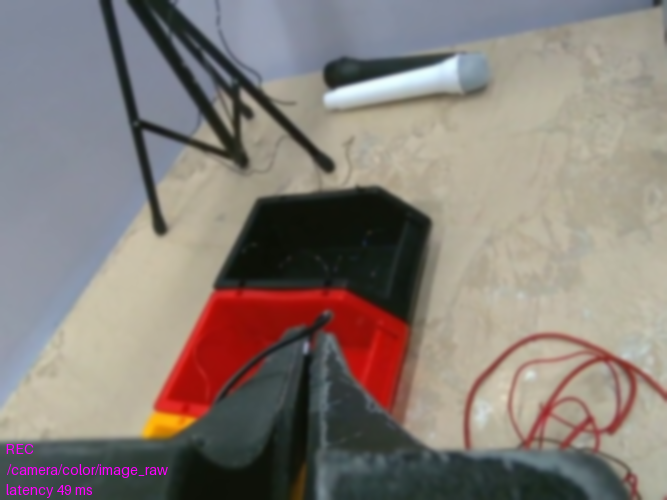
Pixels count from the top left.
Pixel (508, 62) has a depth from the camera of 670 mm.
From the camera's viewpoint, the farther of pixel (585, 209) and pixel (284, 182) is pixel (284, 182).
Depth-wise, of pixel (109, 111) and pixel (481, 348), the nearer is pixel (481, 348).
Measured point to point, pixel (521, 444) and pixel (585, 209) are 232 mm apart.
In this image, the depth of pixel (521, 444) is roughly 356 mm.
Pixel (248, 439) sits 73 mm from the camera.
